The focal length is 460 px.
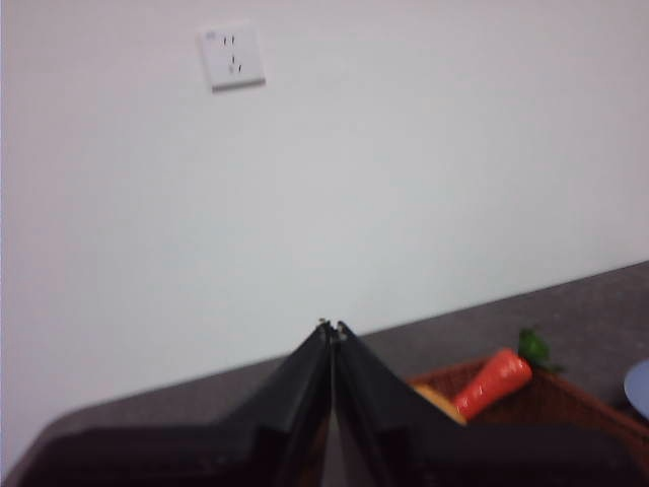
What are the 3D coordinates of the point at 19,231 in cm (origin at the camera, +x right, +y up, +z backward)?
(-45.9, 1.8, -68.0)

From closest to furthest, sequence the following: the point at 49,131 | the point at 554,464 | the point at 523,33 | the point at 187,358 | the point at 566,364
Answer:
the point at 554,464 < the point at 566,364 < the point at 49,131 < the point at 187,358 < the point at 523,33

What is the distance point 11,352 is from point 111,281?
178 millimetres

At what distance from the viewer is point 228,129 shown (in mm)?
727

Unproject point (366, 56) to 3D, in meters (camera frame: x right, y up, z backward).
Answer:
(0.056, 0.307, -0.754)

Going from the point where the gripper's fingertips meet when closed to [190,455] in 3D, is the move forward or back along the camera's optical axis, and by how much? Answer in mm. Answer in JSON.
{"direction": "back", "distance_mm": 70}

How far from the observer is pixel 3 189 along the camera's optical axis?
2.193ft

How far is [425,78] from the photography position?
2.566 ft

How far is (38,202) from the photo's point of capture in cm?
68.1

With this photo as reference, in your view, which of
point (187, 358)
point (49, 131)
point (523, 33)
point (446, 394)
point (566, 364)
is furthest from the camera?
point (523, 33)

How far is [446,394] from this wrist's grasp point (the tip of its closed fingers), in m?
0.44

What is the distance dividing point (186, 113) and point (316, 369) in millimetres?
687

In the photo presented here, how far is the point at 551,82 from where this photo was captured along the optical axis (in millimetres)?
834

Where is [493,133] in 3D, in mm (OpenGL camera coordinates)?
(288, 198, -826)

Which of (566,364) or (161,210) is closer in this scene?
(566,364)

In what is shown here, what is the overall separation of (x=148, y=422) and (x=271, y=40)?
59.6 cm

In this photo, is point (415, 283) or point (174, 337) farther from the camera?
point (415, 283)

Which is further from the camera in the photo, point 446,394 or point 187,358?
point 187,358

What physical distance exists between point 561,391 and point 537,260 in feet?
1.62

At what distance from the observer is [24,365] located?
2.304 ft

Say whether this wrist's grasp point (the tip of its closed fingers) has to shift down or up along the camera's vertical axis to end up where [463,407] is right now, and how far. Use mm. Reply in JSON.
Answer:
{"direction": "down", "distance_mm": 143}

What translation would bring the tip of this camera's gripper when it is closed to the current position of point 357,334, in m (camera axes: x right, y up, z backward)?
(0.044, -0.133, -0.705)

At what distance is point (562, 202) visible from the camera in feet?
2.91

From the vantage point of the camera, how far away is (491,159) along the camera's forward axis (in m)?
0.83

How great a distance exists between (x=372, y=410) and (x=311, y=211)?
2.280 ft

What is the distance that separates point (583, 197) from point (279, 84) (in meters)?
0.62

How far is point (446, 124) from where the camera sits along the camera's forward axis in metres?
0.80
